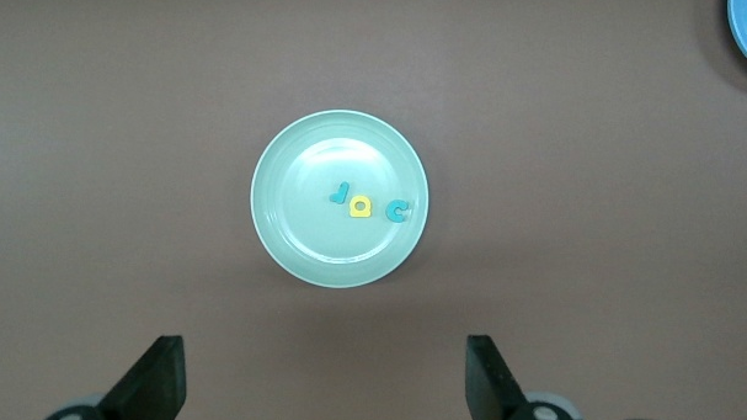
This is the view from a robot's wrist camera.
Would moving the gripper 30 in in its pointing direction leave it still before the green plate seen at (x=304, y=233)? Yes or no?
Answer: No.
gripper has to go right for the green plate? Yes or no?
Answer: No.
